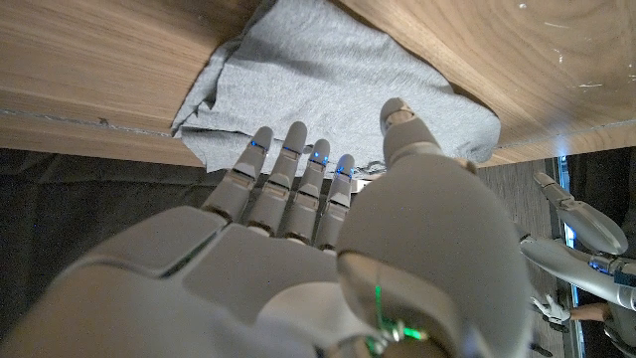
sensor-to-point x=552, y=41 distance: 16.2 centimeters
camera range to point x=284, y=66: 17.8 centimeters
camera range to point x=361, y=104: 25.0 centimeters
